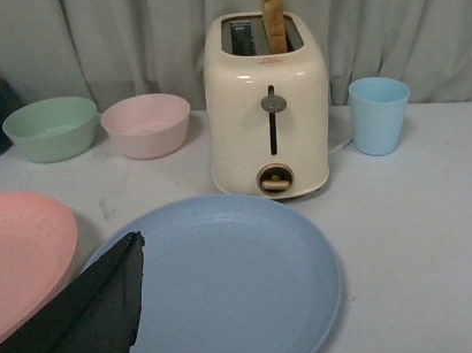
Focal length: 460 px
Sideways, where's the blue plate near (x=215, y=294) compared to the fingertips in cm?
Seen from the wrist camera, the blue plate near (x=215, y=294) is offset from the fingertips by 6.0 centimetres left.
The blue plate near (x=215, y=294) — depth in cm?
Seen from the camera, the blue plate near (x=215, y=294) lies at a depth of 40.3 centimetres.
